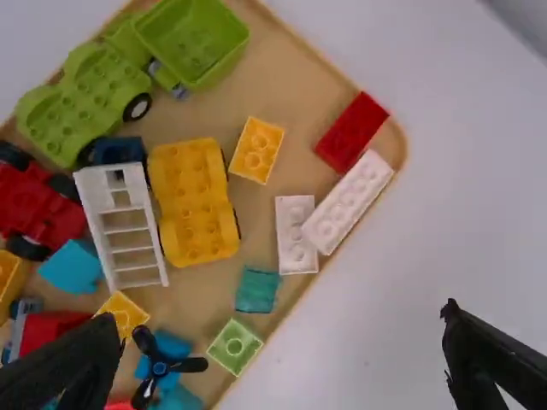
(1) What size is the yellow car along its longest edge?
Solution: Roughly 9.7 cm at its longest.
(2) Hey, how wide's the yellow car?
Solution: About 5.3 cm across.
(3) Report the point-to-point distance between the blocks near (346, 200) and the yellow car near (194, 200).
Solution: Best guess: 12.3 cm.
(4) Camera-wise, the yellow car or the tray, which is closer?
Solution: It looks like the yellow car is nearer.
